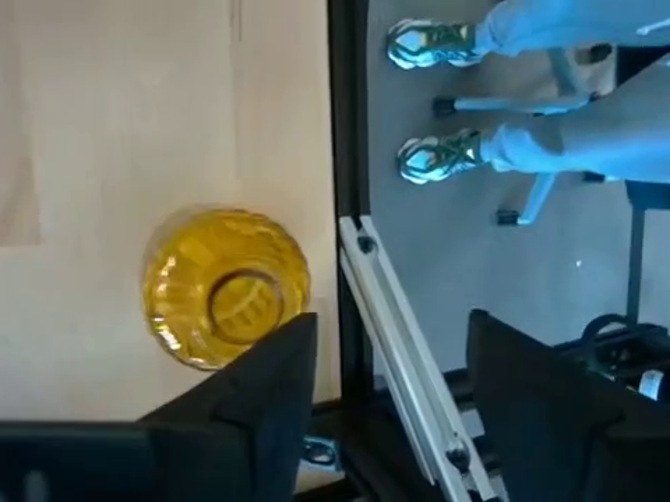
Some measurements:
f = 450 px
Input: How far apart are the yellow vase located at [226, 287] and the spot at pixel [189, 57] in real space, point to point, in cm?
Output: Somewhere around 13.1 centimetres.
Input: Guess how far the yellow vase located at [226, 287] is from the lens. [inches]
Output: Roughly 5.8 inches from the viewpoint.
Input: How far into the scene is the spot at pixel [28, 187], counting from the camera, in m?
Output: Approximately 0.202 metres.
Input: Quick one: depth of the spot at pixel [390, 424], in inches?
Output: About 8.8 inches from the camera.
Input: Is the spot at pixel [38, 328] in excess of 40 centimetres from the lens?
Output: nope
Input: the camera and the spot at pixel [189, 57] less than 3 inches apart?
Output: nope
